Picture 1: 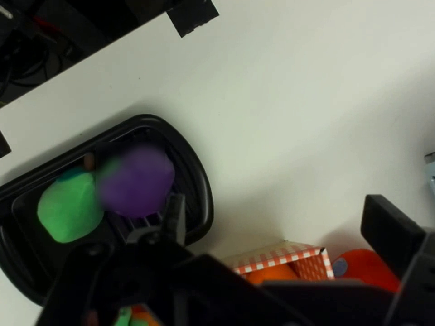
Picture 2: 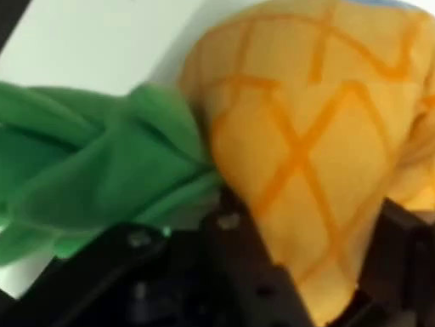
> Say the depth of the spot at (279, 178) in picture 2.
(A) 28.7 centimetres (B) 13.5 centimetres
(B) 13.5 centimetres
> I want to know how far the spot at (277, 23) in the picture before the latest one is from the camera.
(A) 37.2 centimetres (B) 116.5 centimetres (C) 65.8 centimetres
(A) 37.2 centimetres
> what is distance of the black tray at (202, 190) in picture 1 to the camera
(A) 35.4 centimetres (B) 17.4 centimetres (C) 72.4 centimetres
(A) 35.4 centimetres
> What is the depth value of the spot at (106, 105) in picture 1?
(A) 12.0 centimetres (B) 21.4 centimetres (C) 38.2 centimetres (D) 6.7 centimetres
(C) 38.2 centimetres
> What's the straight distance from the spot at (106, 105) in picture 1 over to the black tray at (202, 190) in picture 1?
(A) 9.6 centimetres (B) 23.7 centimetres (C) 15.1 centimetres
(C) 15.1 centimetres
